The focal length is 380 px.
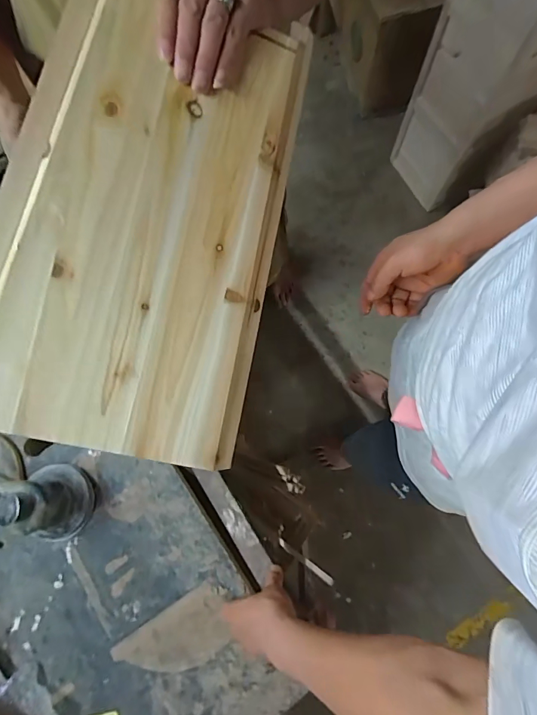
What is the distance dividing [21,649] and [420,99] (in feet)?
5.565

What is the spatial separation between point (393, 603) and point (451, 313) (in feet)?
4.280

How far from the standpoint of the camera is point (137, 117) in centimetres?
35.2

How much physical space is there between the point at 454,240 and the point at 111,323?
0.379 m

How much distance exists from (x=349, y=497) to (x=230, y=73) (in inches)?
52.24

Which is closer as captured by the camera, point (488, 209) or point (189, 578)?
point (488, 209)

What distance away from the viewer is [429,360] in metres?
0.367

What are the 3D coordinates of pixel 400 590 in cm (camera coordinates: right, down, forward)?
(45.7, 79.2, 128.6)

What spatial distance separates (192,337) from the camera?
0.372 metres

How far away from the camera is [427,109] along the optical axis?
1264 mm

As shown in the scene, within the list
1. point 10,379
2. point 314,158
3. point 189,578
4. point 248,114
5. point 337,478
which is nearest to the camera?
point 10,379

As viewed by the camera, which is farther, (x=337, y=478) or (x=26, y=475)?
(x=337, y=478)

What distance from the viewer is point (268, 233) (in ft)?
1.259

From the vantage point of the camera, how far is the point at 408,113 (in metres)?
1.324

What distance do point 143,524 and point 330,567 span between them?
0.925 m

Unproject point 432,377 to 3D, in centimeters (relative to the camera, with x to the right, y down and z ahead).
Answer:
(15.6, 1.8, 35.3)

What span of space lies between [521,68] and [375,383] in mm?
980

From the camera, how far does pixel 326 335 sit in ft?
4.967

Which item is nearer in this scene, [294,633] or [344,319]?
[294,633]

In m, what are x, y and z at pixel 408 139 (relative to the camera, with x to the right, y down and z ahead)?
(0.531, -0.824, 1.416)

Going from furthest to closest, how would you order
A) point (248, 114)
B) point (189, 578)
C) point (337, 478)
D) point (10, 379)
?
point (337, 478), point (189, 578), point (248, 114), point (10, 379)

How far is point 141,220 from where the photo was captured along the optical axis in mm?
356

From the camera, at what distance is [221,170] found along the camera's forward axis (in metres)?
0.366
